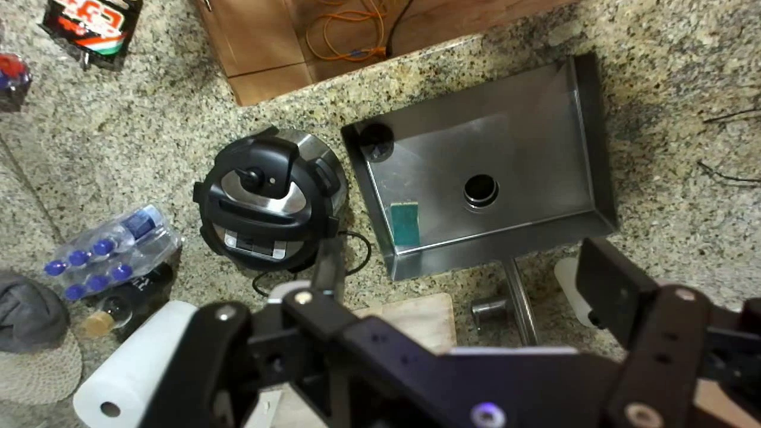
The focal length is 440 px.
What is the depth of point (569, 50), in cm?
82.1
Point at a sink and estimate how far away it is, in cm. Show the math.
Position in the image: (534, 148)
Edges: (368, 212), (605, 141)
Apparent span = √((605 − 368)² + (212 − 141)²) = 247 px
Physical span ≈ 54.0 cm
Depth = focal length × physical span ÷ apparent span = 440 × 54.0 ÷ 247 = 96.2 cm
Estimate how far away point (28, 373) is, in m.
1.08
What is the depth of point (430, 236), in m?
1.16
